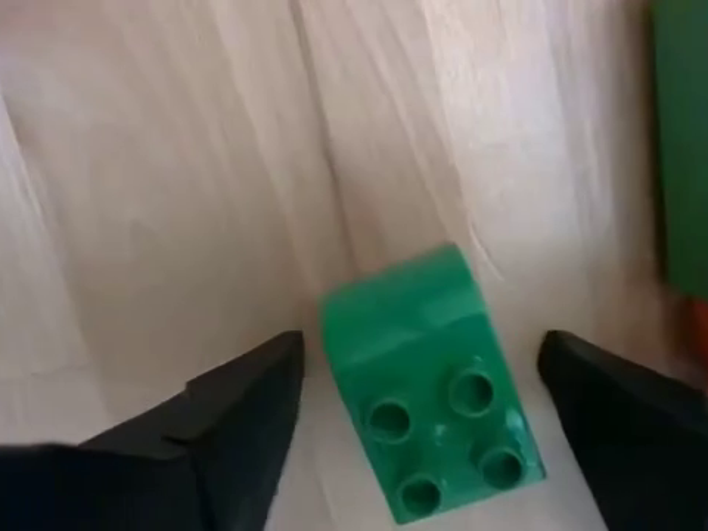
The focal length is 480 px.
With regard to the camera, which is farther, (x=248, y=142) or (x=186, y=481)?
(x=248, y=142)

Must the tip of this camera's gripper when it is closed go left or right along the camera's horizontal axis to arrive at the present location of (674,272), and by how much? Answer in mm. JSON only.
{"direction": "right", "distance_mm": 47}

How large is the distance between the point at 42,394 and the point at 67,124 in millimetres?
57

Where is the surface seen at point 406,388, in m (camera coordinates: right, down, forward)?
(0.009, 0.022, 0.084)

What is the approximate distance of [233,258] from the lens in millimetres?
97

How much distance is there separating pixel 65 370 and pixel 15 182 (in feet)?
0.130

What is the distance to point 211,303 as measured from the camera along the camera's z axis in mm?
99

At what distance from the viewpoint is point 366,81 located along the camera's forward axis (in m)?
0.089

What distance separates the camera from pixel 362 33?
8.7 cm

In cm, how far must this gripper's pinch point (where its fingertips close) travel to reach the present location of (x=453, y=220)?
3.2

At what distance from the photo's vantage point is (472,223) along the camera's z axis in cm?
9.2

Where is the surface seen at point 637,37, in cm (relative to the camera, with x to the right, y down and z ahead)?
(5.3, -4.2, 8.4)

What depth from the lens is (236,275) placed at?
0.097 m

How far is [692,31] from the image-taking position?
7.8cm

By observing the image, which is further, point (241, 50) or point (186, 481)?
point (241, 50)

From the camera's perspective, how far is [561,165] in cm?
8.8

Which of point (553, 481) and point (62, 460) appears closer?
point (62, 460)

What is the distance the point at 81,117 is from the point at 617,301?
0.112m

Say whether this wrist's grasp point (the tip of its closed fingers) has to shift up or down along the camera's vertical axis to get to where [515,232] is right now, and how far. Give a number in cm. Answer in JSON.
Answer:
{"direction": "up", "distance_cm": 2.5}

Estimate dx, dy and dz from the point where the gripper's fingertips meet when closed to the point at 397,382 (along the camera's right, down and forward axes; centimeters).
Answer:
(-1.1, 0.2, -2.4)

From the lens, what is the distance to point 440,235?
0.094 m

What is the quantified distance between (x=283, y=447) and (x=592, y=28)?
9.6cm

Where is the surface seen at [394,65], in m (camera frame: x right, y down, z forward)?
(0.008, -0.037, 0.088)

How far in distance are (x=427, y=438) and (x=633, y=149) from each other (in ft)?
0.220

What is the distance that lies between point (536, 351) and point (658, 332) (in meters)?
0.025
